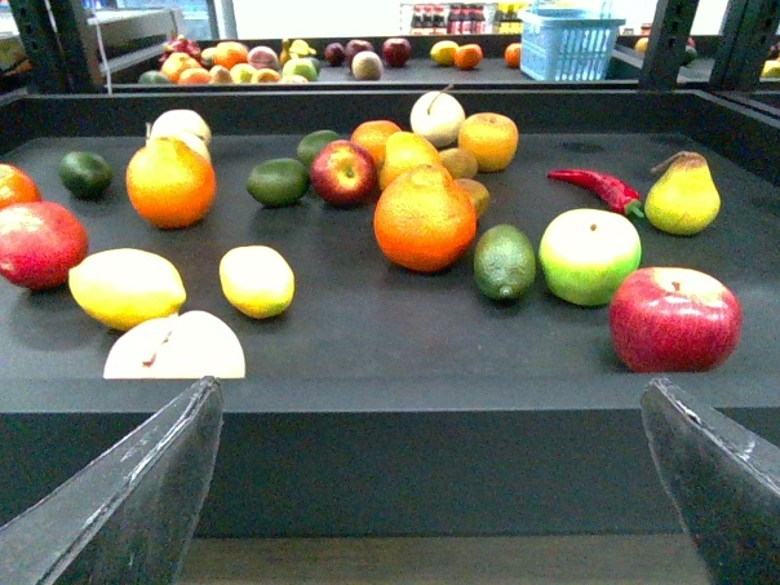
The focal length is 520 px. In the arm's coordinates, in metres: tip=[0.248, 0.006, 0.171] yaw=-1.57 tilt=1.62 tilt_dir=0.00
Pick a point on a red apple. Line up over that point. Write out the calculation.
Red apple: at (673, 318)
Going straight down, the gripper lands: below the picture
Gap right in the picture: about 0.175 m
Gap up in the picture: about 0.204 m
Picture right, in the arm's axes = (cos(yaw), sin(yaw)) = (cos(-1.57), sin(-1.57)) = (0.001, -1.000)
Picture up, in the arm's axes = (-sin(yaw), cos(yaw)) = (1.000, 0.001)
Move = gap right * picture right + gap up * picture up = 0.175 * (0.001, -1.000) + 0.204 * (1.000, 0.001) = (0.204, -0.175) m
Goal = tip + move = (0.248, 0.006) + (0.204, -0.175) = (0.452, -0.169) m
Length of the move = sqrt(0.204^2 + (-0.175)^2) = 0.269 m
Lined up before the move (within 0.02 m)? 0.269 >= 0.02, so no
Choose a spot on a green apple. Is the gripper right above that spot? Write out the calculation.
Green apple: at (589, 256)
Going straight down, the gripper lands: below the picture
Gap right in the picture: about 0.161 m
Gap up in the picture: about 0.318 m
Picture right, in the arm's axes = (cos(yaw), sin(yaw)) = (cos(-1.57), sin(-1.57)) = (0.001, -1.000)
Picture up, in the arm's axes = (-sin(yaw), cos(yaw)) = (1.000, 0.001)
Move = gap right * picture right + gap up * picture up = 0.161 * (0.001, -1.000) + 0.318 * (1.000, 0.001) = (0.318, -0.161) m
Goal = tip + move = (0.248, 0.006) + (0.318, -0.161) = (0.566, -0.155) m
Length of the move = sqrt(0.318^2 + (-0.161)^2) = 0.356 m
Lined up (within 0.02 m)? 0.356 >= 0.02, so no
